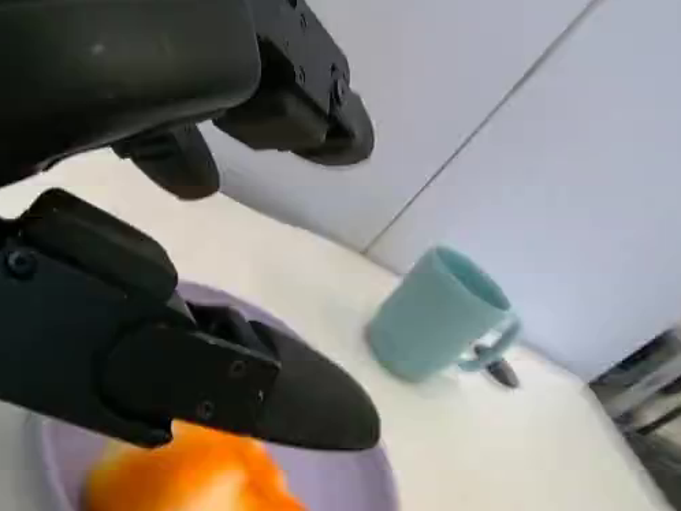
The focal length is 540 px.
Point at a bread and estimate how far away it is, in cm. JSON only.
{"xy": [194, 503], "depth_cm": 20.3}
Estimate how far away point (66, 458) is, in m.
0.232
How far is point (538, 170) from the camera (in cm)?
54.0
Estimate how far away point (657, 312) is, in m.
0.643
